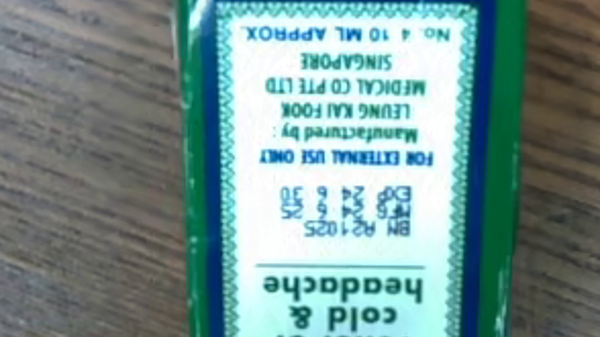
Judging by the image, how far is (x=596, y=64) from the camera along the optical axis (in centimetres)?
8.4

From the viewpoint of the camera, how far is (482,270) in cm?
6.1

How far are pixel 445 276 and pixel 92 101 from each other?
5.4 centimetres

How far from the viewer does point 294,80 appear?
0.198 ft

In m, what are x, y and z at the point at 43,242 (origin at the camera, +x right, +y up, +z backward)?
(-0.036, -0.010, -0.094)

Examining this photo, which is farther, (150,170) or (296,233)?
(150,170)

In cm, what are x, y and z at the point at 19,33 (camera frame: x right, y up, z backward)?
(-3.7, 1.7, -9.1)

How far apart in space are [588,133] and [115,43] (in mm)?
63

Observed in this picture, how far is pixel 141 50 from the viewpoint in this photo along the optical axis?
0.09 meters

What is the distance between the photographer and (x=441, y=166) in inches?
2.36

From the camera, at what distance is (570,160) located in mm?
85

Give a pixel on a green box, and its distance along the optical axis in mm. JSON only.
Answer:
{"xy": [354, 188], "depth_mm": 61}

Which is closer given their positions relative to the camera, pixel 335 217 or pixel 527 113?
pixel 335 217

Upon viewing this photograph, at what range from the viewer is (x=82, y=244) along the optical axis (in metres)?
0.09

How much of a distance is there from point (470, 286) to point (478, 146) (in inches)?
0.52

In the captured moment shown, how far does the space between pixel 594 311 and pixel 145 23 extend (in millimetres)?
71

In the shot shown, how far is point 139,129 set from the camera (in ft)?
0.30
